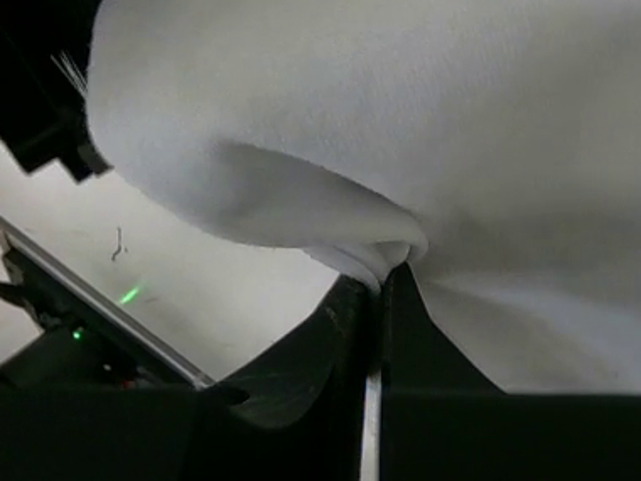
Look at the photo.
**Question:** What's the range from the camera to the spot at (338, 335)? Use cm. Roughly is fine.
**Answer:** 10 centimetres

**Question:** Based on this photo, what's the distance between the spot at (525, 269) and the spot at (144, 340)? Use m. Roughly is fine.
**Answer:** 0.35 metres

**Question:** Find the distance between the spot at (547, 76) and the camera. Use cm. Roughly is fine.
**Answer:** 12 centimetres

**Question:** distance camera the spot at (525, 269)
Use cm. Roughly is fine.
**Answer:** 16 centimetres

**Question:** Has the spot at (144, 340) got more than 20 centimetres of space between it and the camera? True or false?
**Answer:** true

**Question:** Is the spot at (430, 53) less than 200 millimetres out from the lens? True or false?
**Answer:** true

